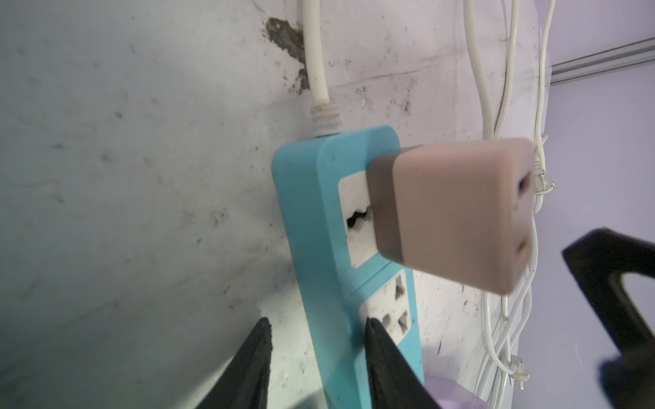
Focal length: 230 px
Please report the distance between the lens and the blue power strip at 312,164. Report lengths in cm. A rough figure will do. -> 8 centimeters
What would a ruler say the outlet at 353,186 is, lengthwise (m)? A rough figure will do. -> 0.03 meters
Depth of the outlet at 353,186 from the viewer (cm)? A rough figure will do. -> 9 centimeters
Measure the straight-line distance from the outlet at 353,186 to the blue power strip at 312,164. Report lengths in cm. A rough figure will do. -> 2 centimeters
